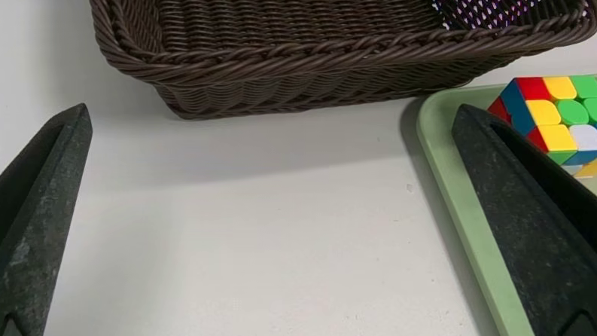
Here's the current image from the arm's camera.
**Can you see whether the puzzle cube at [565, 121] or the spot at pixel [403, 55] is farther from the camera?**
puzzle cube at [565, 121]

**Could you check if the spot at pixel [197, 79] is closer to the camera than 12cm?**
no

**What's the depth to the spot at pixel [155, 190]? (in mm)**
310

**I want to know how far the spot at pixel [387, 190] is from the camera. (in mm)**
337

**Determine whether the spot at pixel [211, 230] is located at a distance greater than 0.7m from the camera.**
no

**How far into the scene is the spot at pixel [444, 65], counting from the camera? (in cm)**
31.5

